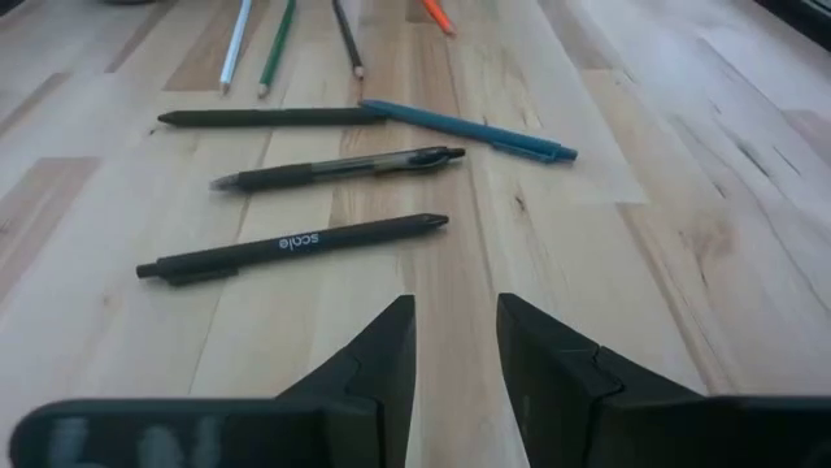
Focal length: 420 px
Query: Check the distance from my fingertips to the black pen near (203, 265).
Result: Around 13.5 cm.
Query: Must the jaws be moved left so they line up with the blue pen near (535, 148)?
Result: No.
Query: How far past the fingertips, in the pointing direction, is the blue pen near (535, 148)?
Result: Around 15.9 cm.
Query: Need the vertical delta between the gripper's pointing axis and the blue pen near (535, 148) in gripper coordinates.
Result: Up: 1.5 cm.
